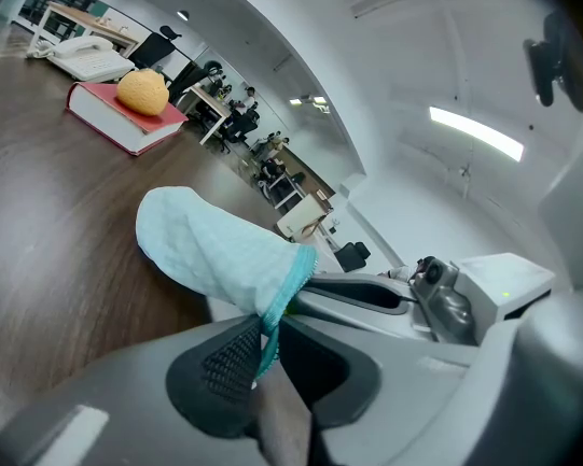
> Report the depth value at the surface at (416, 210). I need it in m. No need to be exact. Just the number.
2.57
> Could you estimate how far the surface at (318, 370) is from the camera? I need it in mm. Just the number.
69
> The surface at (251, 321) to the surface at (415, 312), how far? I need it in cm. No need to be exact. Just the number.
12
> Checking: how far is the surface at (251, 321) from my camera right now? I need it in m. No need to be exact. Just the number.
0.09
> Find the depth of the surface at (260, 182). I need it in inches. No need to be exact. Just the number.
159
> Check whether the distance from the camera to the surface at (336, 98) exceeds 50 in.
yes
